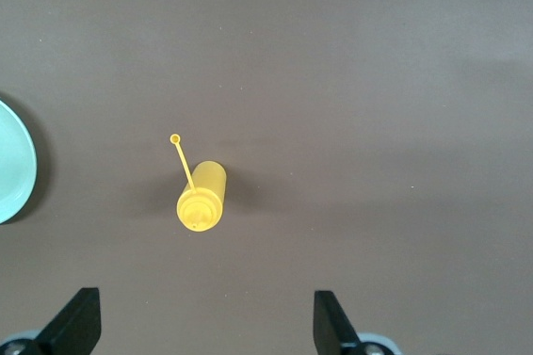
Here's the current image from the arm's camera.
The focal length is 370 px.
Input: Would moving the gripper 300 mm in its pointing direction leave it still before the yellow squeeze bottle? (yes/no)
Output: no
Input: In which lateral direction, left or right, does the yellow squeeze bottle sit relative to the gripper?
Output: left
